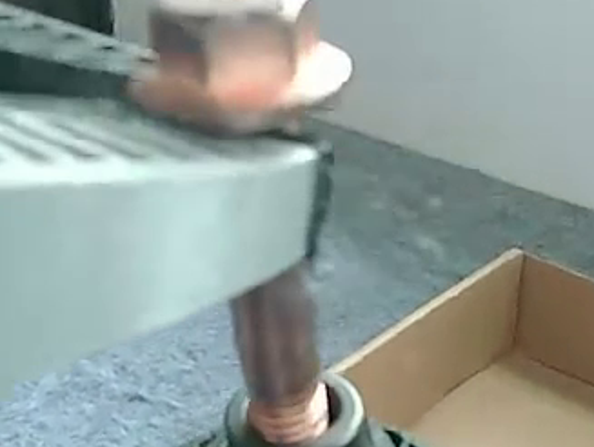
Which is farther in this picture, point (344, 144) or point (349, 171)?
point (344, 144)

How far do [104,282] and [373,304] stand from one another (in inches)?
13.79

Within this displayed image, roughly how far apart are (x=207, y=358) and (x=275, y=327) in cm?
27.7

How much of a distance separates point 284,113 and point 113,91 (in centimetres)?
2.7

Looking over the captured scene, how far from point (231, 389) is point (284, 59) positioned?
0.277 m

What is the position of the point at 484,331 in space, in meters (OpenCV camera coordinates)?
(0.080, 0.046, 0.343)

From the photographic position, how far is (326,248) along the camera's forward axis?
468mm

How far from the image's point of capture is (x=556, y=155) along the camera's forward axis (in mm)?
503

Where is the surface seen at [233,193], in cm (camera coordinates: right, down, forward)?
(-0.6, -0.3, 8.1)

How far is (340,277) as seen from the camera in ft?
1.442

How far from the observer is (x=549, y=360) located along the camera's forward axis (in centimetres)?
35.2

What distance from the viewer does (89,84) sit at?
0.349 feet

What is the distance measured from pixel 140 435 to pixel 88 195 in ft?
0.895

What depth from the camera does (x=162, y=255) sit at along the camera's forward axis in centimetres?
7.4

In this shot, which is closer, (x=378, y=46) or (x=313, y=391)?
(x=313, y=391)

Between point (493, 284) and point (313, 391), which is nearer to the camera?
point (313, 391)

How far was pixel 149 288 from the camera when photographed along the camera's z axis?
0.242ft

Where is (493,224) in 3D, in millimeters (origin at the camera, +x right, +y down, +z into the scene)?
(121, 0, 498)

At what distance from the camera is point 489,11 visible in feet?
1.660

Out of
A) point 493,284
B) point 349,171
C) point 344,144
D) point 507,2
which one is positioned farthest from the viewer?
point 344,144

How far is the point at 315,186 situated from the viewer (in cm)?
9.6

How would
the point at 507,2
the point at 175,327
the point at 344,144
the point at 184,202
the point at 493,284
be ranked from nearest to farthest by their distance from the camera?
the point at 184,202, the point at 493,284, the point at 175,327, the point at 507,2, the point at 344,144
